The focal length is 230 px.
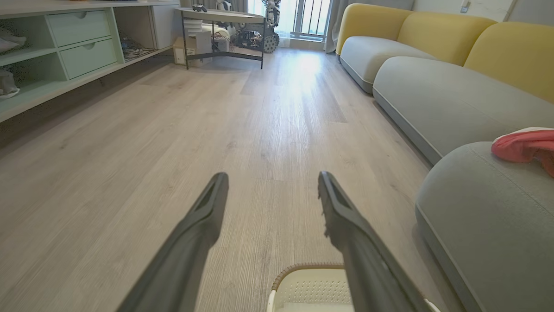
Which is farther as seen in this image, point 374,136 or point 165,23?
point 165,23

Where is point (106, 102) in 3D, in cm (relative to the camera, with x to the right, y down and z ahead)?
(-105.0, -32.8, 137.1)

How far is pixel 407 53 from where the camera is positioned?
1.694 m

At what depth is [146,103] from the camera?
139.7 centimetres

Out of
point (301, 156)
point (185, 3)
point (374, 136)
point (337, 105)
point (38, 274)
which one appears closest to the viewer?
point (38, 274)

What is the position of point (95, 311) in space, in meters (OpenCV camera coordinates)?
(-0.403, 0.346, 0.489)

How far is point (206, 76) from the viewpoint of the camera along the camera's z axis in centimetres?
193.9

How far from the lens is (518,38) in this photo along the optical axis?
1.181m

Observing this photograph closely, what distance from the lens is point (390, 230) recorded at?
0.740 m

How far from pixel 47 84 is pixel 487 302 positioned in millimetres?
1793

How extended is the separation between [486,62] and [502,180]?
1.441m

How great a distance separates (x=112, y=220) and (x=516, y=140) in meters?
1.062

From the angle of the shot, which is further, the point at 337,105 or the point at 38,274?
the point at 337,105

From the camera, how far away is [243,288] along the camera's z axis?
55.9 centimetres

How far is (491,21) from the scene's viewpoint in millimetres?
1482

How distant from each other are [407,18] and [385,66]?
142.3 centimetres

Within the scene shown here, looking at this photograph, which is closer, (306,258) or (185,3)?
(306,258)

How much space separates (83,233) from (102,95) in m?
1.166

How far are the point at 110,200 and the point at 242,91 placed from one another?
1.199 metres

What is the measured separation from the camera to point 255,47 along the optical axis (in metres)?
3.101

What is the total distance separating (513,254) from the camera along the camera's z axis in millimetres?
392

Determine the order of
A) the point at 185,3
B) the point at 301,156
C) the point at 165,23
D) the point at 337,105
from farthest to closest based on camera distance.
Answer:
the point at 185,3 > the point at 165,23 > the point at 337,105 > the point at 301,156

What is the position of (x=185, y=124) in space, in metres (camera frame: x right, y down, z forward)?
(-0.497, -0.168, 1.218)
